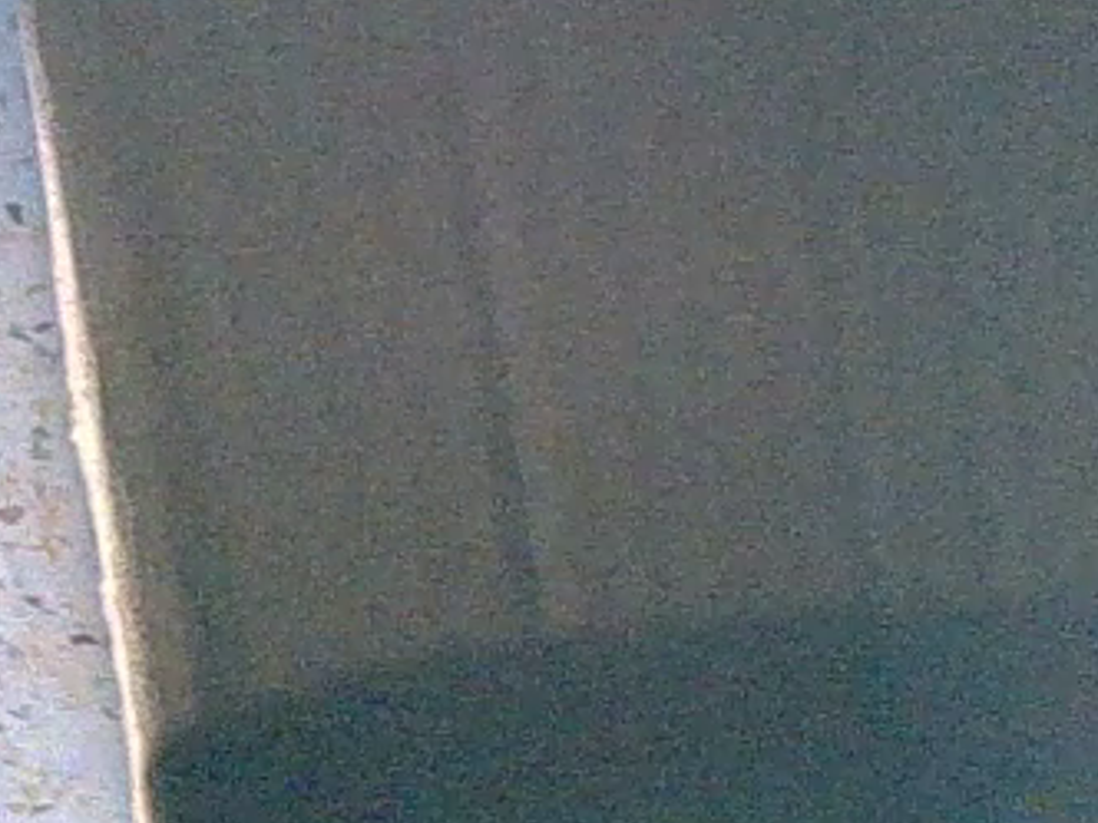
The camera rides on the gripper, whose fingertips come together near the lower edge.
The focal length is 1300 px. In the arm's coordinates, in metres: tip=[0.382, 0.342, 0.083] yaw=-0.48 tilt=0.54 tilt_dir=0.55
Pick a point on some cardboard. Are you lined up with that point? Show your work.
Cardboard: pixel (788, 199)
Going straight down, the gripper lands at: (436, 726)
Error right in the picture ≈ 0.032 m
Error up in the picture ≈ 0.045 m
Picture right, in the arm's axes = (cos(yaw), sin(yaw)) = (cos(-0.48), sin(-0.48)) = (0.887, -0.462)
Picture up, in the arm's axes = (-sin(yaw), cos(yaw)) = (0.462, 0.887)
Move = error right × picture right + error up × picture up = 0.032 × (0.887, -0.462) + 0.045 × (0.462, 0.887) = (0.049, 0.025) m
New position = tip + move = (0.382, 0.342) + (0.049, 0.025) = (0.431, 0.367) m
Length of the move = √(0.049² + 0.025²) = 0.055 m
Lined up (within 0.02 m)? 0.055 ≥ 0.02, so no
